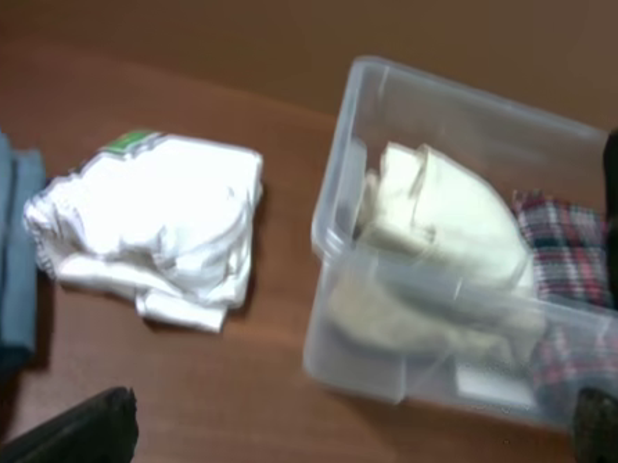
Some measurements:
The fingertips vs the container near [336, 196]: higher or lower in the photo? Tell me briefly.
In the photo, the fingertips appear lower than the container near [336, 196].

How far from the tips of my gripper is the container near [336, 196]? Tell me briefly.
Around 15.7 centimeters, I'd say.

